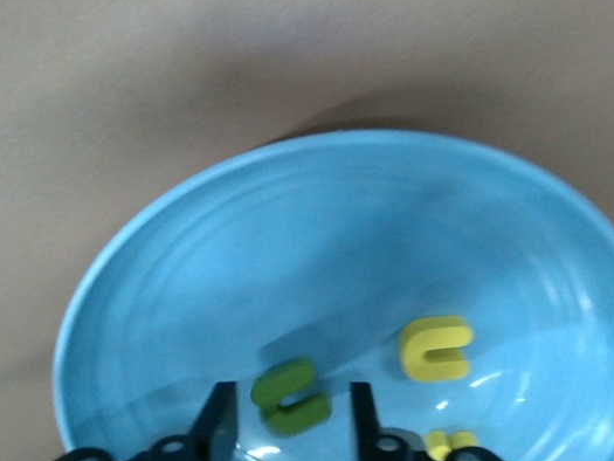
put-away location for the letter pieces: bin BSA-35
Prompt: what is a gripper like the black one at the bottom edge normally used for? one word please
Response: grasping

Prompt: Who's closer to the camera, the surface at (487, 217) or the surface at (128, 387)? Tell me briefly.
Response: The surface at (487, 217) sits closer.

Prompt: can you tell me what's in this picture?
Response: a blue round dish on a plain brownish surface holds a green s-shaped piece and some yellow pieces, with black gripper jaws reaching in from the bottom edge.

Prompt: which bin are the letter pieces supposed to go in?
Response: bin BSA-35

